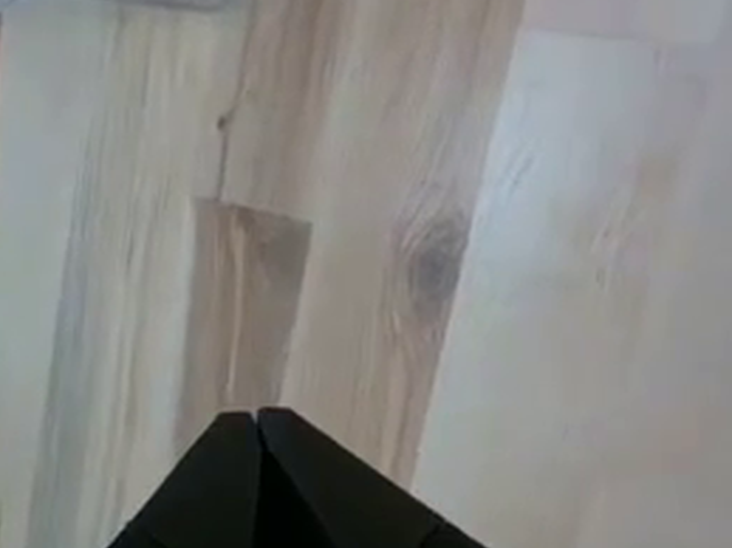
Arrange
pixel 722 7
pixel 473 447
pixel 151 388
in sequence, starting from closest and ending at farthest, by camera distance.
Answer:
1. pixel 722 7
2. pixel 473 447
3. pixel 151 388

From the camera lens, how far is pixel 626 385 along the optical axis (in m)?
0.24

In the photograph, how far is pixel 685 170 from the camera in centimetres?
23.1

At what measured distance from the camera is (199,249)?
0.920ft

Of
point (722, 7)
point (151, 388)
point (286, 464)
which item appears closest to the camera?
point (286, 464)

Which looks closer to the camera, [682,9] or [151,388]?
[682,9]

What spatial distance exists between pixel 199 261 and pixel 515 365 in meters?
0.10

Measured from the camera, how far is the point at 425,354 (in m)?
0.26

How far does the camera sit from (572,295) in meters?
0.24

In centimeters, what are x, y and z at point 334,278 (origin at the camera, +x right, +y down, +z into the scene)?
(-1.0, 0.1, 26.5)

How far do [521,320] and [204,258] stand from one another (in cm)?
9.5

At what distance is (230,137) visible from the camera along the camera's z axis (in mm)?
273

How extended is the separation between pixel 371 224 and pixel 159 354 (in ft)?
0.27

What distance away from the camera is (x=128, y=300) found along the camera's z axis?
0.957ft

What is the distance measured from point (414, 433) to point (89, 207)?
5.06 inches

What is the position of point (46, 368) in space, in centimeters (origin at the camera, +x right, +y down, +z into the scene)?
(-11.2, 3.3, 30.7)

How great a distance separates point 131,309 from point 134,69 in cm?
7.7

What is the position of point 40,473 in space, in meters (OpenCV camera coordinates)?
(-0.116, 0.072, 0.312)

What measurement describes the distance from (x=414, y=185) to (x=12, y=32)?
155 mm

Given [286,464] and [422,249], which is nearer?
[286,464]

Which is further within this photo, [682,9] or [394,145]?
[394,145]

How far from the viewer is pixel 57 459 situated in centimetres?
30.9

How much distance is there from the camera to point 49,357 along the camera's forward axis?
1.005ft
